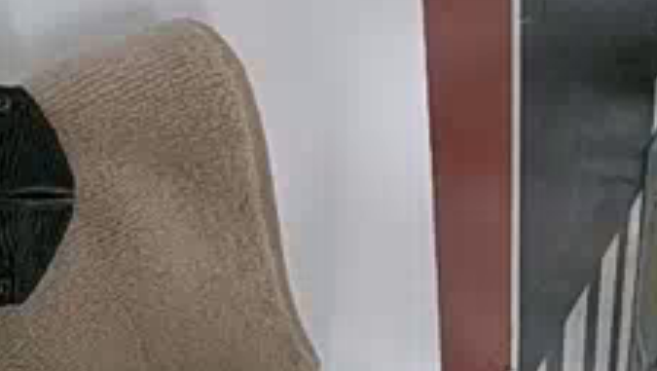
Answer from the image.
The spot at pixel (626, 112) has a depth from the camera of 16 feet.
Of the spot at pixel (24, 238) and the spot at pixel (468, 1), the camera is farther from the spot at pixel (468, 1).
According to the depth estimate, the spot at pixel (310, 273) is 1 foot from the camera.
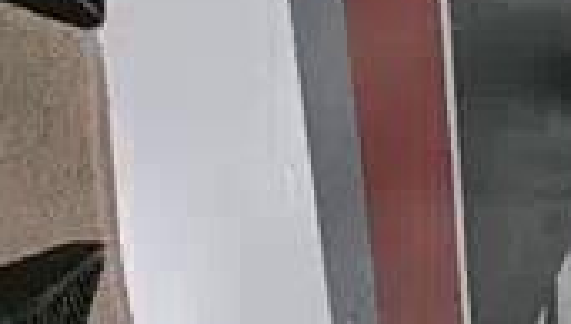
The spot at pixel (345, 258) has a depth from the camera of 8 feet.
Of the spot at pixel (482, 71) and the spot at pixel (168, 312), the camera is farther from the spot at pixel (482, 71).
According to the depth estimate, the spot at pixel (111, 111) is 1 foot from the camera.
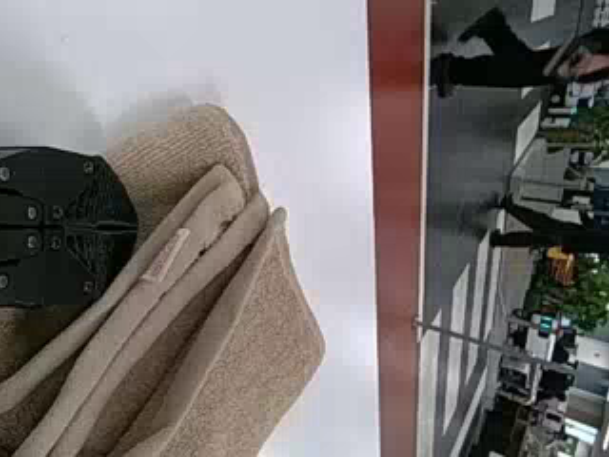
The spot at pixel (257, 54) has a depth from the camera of 1 foot.
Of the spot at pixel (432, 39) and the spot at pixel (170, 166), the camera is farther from the spot at pixel (432, 39).
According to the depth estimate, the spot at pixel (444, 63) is 10 feet from the camera.
